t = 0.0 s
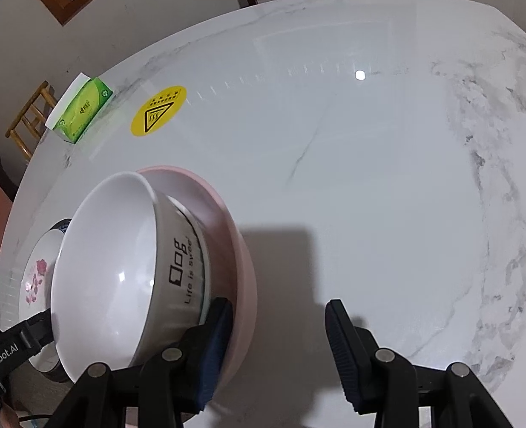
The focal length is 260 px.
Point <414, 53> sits 241 millimeters from the camera.
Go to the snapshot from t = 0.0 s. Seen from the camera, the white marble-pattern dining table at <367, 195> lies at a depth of 186 millimeters.
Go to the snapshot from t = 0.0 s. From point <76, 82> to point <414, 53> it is 592 millimeters.
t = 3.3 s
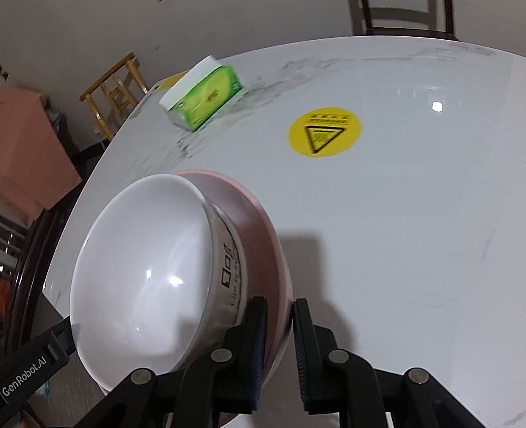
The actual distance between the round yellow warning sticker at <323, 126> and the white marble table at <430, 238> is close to 203 millimeters.
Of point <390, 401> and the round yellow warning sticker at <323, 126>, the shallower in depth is point <390, 401>.
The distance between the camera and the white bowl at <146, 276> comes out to 159 millimeters.
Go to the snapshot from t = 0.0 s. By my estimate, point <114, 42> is 908 millimeters from the camera.
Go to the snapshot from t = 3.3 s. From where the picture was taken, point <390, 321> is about 189 millimeters away.
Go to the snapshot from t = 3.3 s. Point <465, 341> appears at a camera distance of 151 millimeters.
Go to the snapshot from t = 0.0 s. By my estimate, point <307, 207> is 198 millimeters from the camera.
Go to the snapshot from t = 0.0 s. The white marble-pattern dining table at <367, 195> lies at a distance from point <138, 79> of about 479 millimeters.
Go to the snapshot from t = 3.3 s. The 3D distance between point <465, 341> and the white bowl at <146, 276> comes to 257 millimeters.
